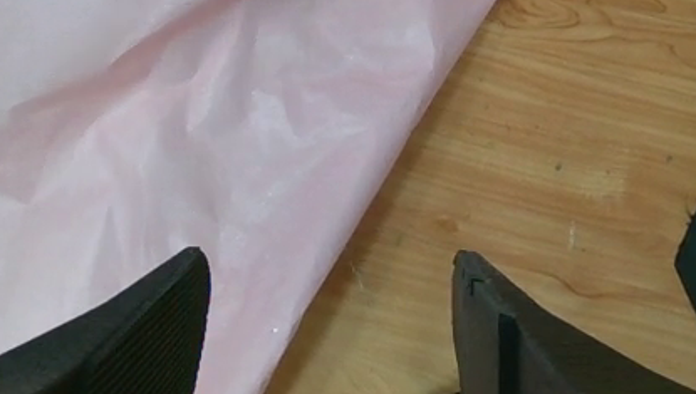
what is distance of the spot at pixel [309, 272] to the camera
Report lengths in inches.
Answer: 10.8
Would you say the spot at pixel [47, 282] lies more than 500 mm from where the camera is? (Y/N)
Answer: N
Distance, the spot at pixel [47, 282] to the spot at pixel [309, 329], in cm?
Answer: 10.3
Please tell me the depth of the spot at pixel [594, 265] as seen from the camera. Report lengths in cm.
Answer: 29.1
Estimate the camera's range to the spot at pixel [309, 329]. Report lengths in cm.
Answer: 29.4
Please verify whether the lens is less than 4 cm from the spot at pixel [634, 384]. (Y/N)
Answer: N
